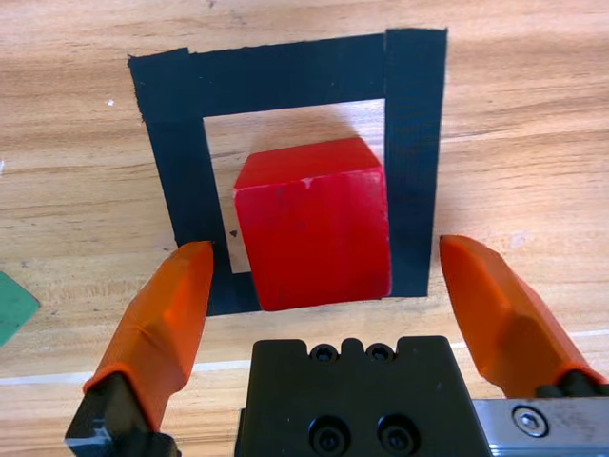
The distance from the camera to the red cube at 312,224 is one hundred one millimetres.
From the lens, the black tape square at 290,73 is about one hundred twenty-three millimetres away.
The estimated depth of the surface at 201,347 from the camera is one hundred seventy millimetres.
The distance from the camera to the surface at 275,169 is one hundred eight millimetres.
From the viewpoint of this photo, the surface at 304,57 is one hundred twenty-one millimetres away.
